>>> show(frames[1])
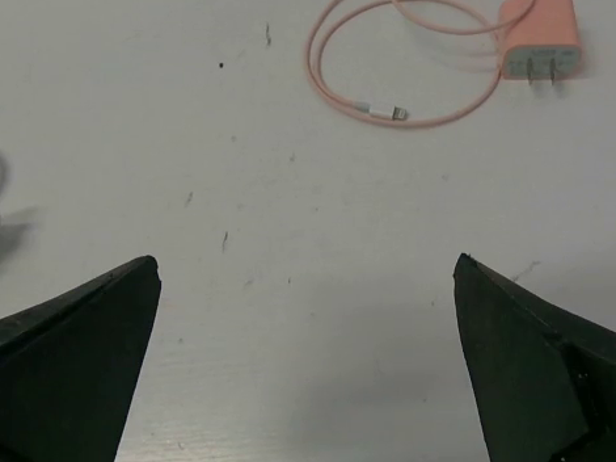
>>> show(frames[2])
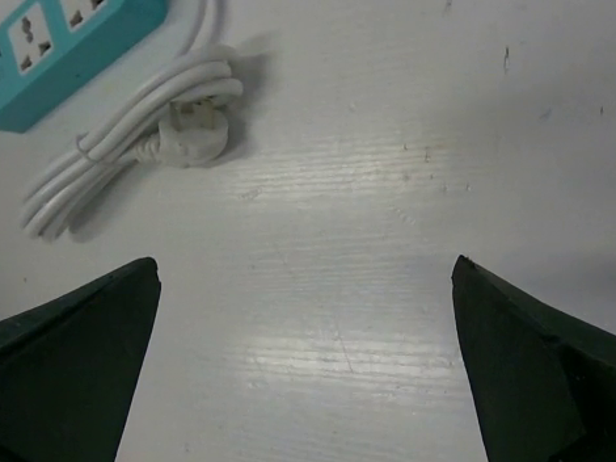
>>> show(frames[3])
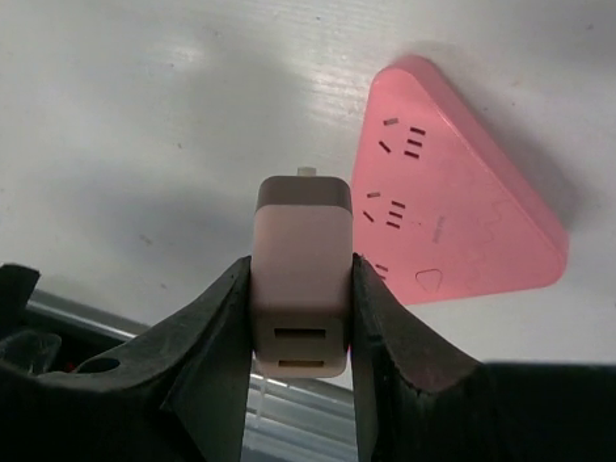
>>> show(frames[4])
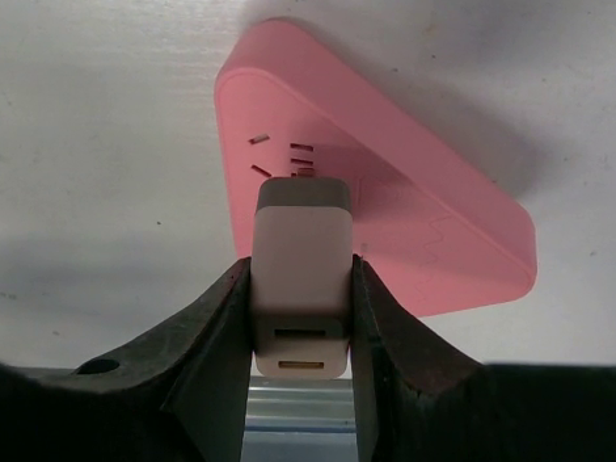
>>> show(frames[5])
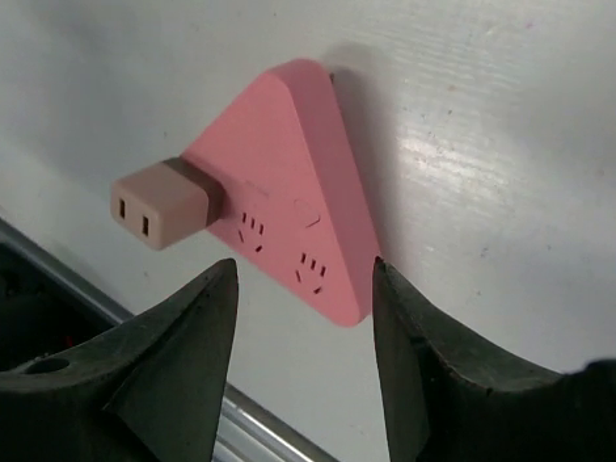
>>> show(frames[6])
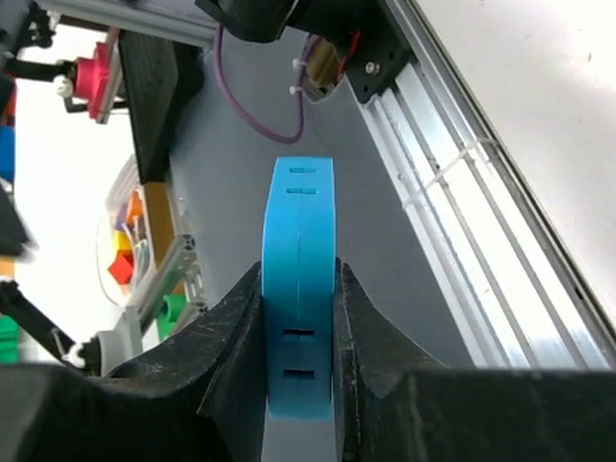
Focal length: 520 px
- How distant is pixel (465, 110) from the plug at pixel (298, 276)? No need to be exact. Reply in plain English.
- Approximately 32cm.
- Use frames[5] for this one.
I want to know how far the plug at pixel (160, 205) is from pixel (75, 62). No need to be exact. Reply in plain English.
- Close to 20cm.
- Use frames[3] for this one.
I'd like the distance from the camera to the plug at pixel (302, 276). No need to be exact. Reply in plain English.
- That's 13cm.
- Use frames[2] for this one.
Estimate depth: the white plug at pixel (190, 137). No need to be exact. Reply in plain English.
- About 26cm from the camera.
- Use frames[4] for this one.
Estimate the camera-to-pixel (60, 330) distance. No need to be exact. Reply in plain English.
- The depth is 32cm.
